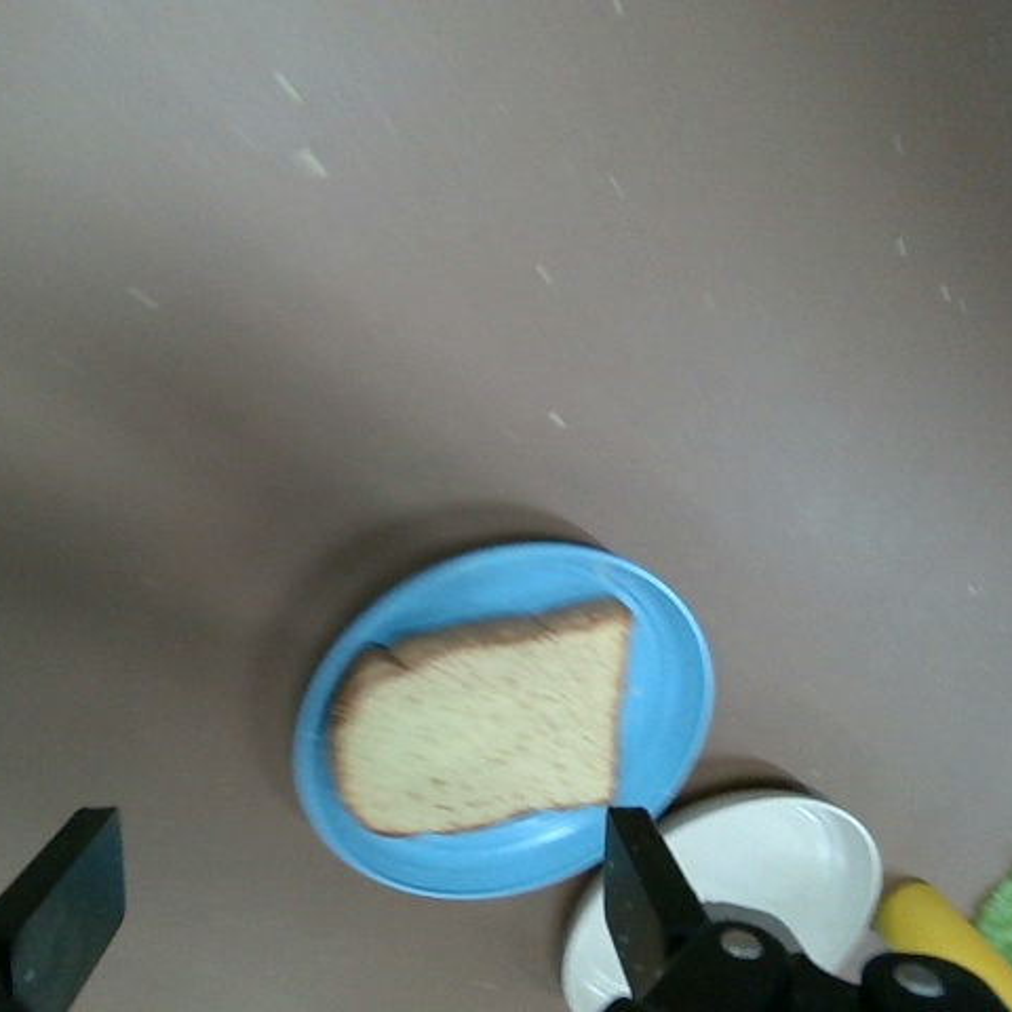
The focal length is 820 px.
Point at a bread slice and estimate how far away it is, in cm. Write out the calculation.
Location: (475, 726)
Endpoints: (333, 753), (623, 697)
Size in the image = √((623 - 333)² + (753 - 697)²) = 295 px
Real size ≈ 13.9 cm
Depth = focal length × real size / size in the image = 820 × 13.9 / 295 = 38.6 cm
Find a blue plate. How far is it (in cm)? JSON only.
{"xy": [521, 854], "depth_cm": 42.7}
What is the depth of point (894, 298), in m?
0.36
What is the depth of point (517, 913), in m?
0.47
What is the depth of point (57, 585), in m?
0.33
